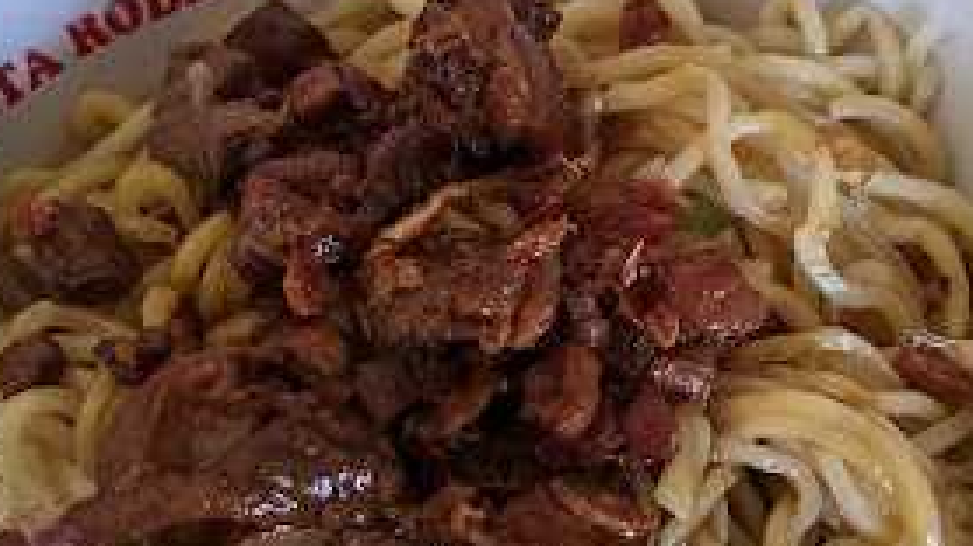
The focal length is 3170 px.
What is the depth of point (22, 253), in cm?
39.8
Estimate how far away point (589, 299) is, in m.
0.36
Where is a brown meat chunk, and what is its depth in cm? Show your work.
Pixel: (232, 474)
Endpoints: (33, 533), (400, 470)
Span in pixels = √((400 - 33)² + (533 - 470)²) = 372 px
True span ≈ 4.2 cm
Distance = focal length · true span / span in pixels = 3170 · 4.2 / 372 = 35.8 cm
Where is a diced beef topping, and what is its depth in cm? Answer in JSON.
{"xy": [400, 348], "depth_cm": 36.7}
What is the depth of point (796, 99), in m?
0.41
